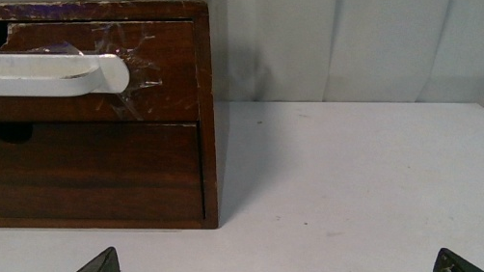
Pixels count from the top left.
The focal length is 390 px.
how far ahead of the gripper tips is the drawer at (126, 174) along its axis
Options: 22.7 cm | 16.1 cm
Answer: 22.7 cm
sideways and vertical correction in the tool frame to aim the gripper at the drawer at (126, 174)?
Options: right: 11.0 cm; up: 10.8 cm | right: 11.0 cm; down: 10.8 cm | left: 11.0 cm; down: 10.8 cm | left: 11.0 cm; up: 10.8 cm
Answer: left: 11.0 cm; down: 10.8 cm
